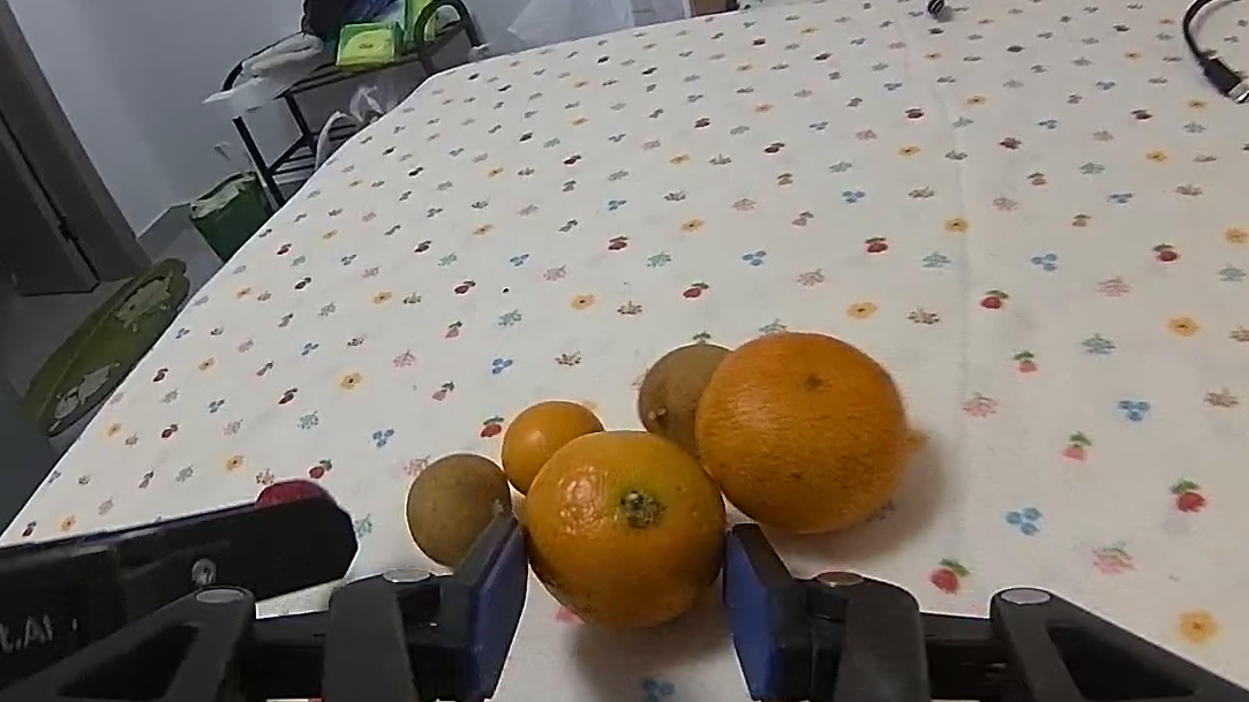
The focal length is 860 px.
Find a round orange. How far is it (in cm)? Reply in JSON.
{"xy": [621, 516], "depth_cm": 12.6}
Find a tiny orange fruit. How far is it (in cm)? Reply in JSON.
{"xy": [525, 433], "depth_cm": 19.5}
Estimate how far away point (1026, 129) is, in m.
0.28
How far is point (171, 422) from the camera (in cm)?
28.8
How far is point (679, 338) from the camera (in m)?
0.24
